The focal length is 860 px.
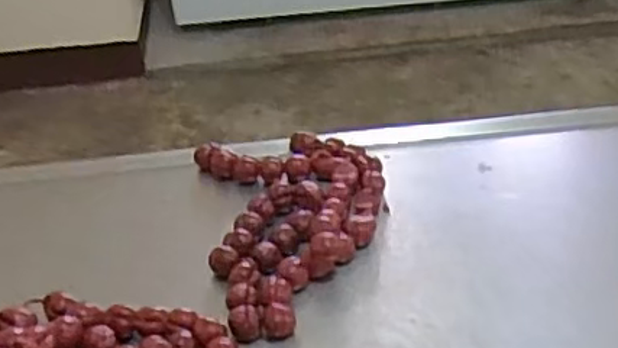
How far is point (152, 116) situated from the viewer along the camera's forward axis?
268.6cm

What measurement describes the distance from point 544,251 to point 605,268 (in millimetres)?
67

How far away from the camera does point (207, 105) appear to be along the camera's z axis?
8.973ft

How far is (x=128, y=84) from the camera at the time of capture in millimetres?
2790

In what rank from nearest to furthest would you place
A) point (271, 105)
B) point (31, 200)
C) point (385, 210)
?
1. point (385, 210)
2. point (31, 200)
3. point (271, 105)

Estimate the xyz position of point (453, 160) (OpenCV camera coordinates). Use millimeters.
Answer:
(186, -18, 1100)

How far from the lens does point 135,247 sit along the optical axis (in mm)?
1111

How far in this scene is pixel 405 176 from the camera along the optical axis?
1.085 metres

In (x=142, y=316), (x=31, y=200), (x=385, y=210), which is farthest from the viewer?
(x=31, y=200)

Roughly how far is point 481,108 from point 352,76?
423mm

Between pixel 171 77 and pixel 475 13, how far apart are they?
104.3 centimetres

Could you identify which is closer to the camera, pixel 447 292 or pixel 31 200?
pixel 447 292

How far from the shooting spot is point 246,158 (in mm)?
1091

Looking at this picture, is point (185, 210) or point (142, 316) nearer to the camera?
point (142, 316)

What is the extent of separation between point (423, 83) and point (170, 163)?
165.0 cm

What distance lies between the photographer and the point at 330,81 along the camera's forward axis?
2741 millimetres

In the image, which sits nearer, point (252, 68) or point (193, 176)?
point (193, 176)

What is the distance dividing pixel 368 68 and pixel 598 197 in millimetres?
1780

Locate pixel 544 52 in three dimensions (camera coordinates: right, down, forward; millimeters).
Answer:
(784, -402, 2842)

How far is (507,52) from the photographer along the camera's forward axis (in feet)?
9.175

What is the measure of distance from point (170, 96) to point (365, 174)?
1814 mm

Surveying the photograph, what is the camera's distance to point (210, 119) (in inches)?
104.53

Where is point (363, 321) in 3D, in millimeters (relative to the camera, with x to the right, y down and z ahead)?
(58, 155, 899)
